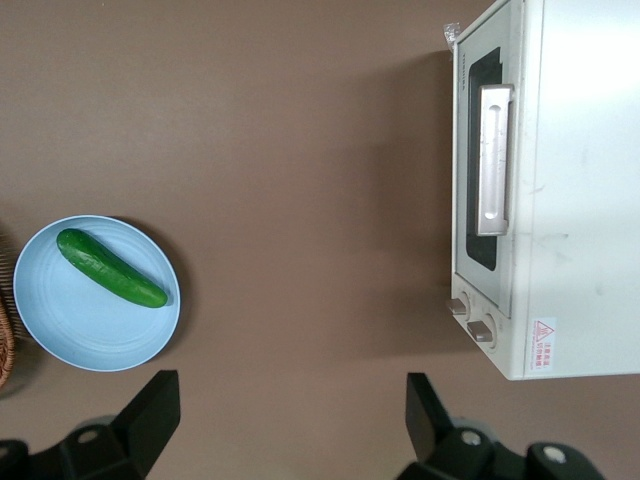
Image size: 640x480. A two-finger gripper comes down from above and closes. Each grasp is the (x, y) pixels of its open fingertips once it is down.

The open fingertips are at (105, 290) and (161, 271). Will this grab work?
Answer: Yes

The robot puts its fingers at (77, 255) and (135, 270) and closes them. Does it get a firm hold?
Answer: No

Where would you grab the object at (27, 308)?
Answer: [[98, 288], [115, 236]]

